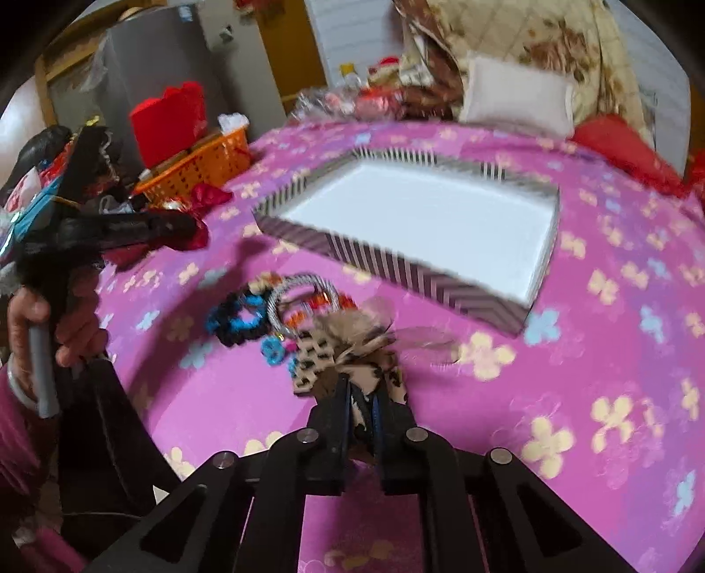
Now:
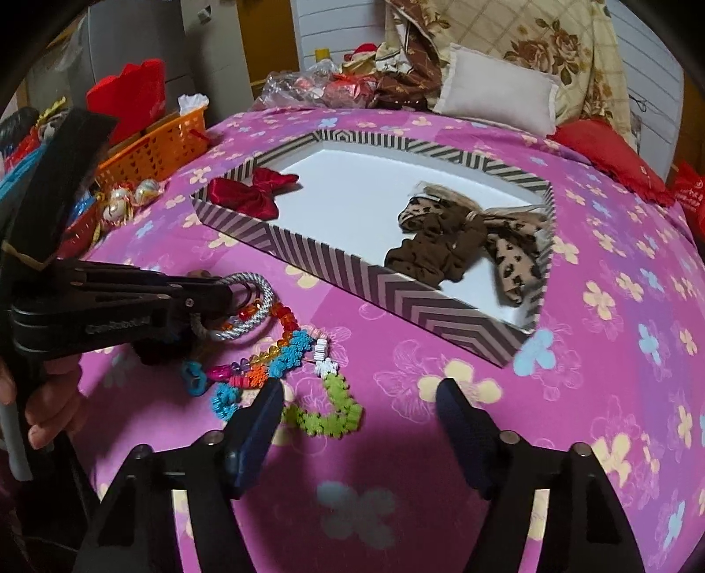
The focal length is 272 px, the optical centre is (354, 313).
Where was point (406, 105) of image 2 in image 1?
[432, 115]
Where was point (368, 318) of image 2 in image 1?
[410, 303]
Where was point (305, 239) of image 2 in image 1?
[361, 244]
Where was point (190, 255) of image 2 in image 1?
[255, 261]
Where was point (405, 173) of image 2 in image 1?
[436, 186]
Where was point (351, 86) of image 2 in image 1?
[379, 100]
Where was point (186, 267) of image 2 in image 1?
[253, 271]
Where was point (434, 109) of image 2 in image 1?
[459, 118]
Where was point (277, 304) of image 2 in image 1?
[341, 296]
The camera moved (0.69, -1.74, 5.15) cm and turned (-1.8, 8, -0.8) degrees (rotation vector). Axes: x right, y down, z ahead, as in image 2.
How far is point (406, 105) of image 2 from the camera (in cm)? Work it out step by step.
In image 1: (432, 115)
Lens distortion: too large to triangulate
Depth by eye ≈ 69.3 cm
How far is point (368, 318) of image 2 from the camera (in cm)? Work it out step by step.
In image 1: (410, 303)
Lens distortion: small
Without the rotation = (410, 303) rotated by (1.8, -8, 0.8) degrees = (372, 295)
Parallax in y = 295 − 318 = -23 px
Pixels from centre = 295 − 313 = -18 px
Depth = (focal length × move down − pixels from centre × move ahead) / parallax = (272 × (-1.74) − (-18) × 5.15) / (-23) = (-473.28 − (-92.7)) / (-23) = -380.58 / (-23) = 16.5 cm
